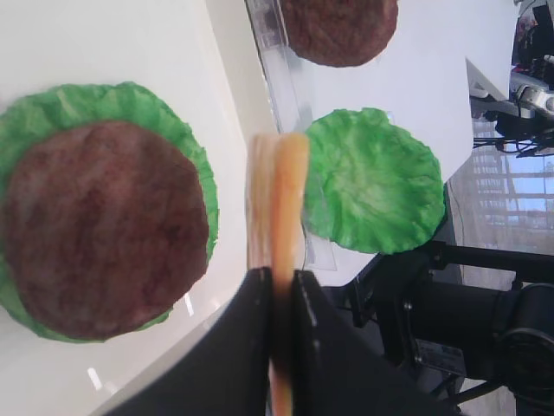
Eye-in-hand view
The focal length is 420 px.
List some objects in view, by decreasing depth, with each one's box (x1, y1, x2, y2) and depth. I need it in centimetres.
1. green lettuce leaf: [304, 108, 445, 254], 31.9 cm
2. brown round patty: [281, 0, 398, 67], 28.1 cm
3. green lettuce leaf: [0, 82, 219, 342], 17.0 cm
4. brown round patty: [4, 121, 209, 340], 16.9 cm

